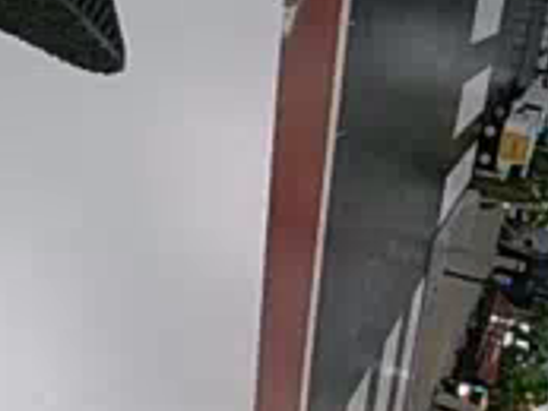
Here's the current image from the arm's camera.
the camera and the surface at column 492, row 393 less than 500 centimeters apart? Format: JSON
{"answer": false}
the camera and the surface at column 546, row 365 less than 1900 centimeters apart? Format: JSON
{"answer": true}
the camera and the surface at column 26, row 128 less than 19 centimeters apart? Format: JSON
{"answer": false}
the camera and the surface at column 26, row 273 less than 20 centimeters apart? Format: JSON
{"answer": false}
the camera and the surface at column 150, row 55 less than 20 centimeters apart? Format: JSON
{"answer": false}
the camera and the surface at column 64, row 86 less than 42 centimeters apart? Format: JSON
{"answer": true}
